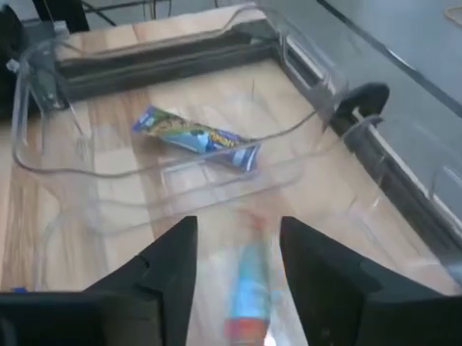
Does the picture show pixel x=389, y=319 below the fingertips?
yes
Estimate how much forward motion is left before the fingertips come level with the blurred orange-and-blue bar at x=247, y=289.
approximately 107 millimetres
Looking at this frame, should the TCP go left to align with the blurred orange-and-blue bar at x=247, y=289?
no
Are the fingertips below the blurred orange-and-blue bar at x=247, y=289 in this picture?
no
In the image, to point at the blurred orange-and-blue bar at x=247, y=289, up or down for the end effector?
down
